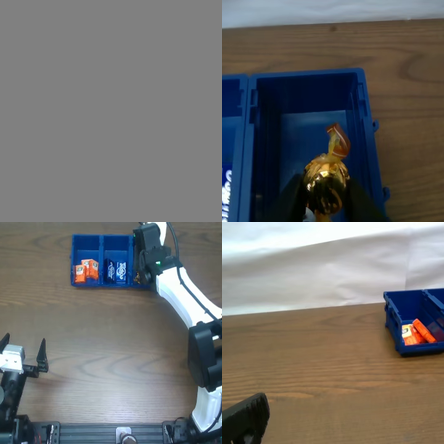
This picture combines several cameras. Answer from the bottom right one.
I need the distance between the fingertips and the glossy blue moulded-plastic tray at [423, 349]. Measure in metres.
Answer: 0.304 meters
